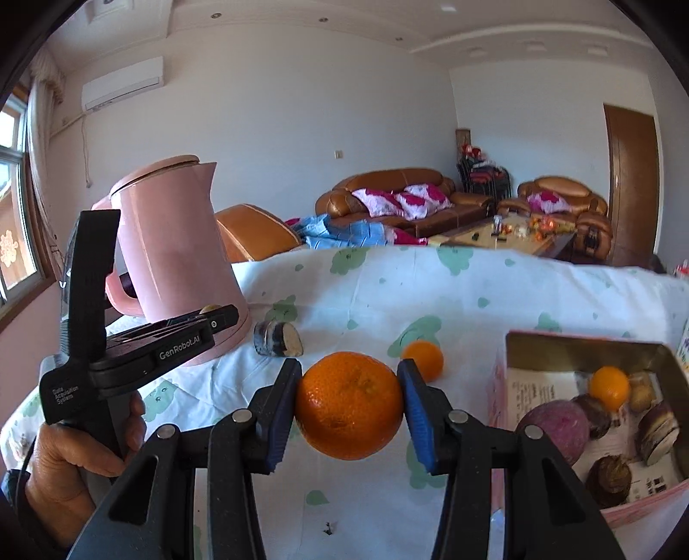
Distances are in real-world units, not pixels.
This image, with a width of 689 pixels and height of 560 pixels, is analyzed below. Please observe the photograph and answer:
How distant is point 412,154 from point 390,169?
0.487 metres

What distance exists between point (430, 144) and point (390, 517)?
13.759ft

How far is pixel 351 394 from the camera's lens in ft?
0.306

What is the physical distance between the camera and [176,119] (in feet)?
5.154

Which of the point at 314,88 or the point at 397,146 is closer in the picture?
the point at 314,88

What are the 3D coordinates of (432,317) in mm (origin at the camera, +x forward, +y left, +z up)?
(274, -91, -22)

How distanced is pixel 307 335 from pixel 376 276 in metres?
0.107

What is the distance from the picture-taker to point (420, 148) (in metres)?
3.247

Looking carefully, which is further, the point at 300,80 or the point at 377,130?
the point at 377,130

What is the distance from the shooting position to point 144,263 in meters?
0.222

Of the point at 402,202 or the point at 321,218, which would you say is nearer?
the point at 321,218

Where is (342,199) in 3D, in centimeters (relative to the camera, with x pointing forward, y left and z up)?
(243.4, 5.1, 94.0)

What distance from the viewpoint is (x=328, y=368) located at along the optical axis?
0.104m

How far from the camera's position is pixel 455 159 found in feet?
12.235

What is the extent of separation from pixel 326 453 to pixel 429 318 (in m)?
0.210

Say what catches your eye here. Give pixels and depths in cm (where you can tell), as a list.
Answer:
- low coffee table [513, 237]: 147.1 cm
- air conditioner [123, 82]
- wooden door [631, 185]

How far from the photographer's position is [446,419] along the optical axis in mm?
72

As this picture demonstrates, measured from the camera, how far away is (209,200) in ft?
0.869
